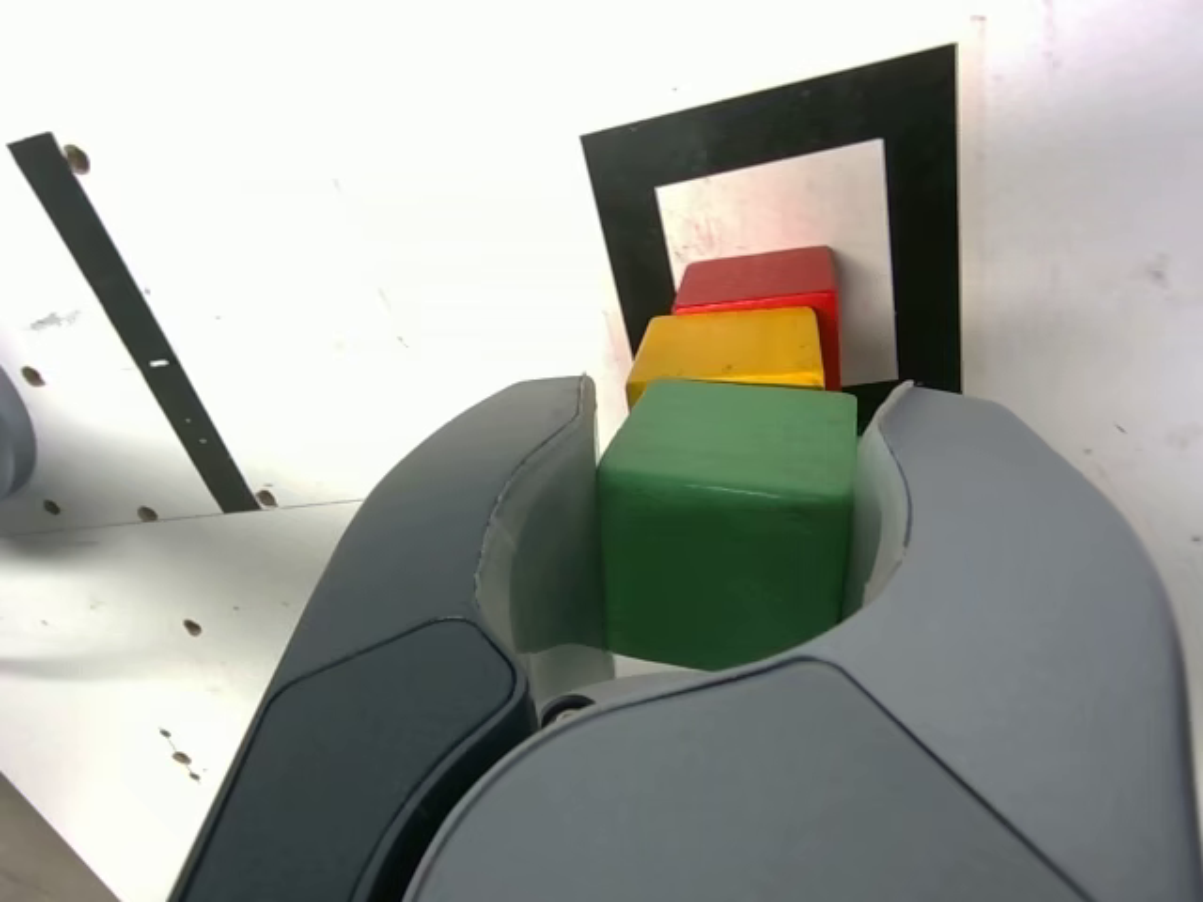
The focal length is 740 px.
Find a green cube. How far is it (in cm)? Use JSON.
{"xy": [724, 480], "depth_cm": 11.2}
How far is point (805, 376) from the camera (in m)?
0.149
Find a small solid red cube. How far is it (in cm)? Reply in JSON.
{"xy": [796, 277], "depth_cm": 18.9}
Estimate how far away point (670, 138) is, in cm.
20.1
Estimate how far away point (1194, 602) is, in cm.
24.1
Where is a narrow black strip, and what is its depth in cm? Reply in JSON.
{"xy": [47, 173], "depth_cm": 24.4}
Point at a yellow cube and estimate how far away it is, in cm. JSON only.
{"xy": [749, 346], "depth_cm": 16.4}
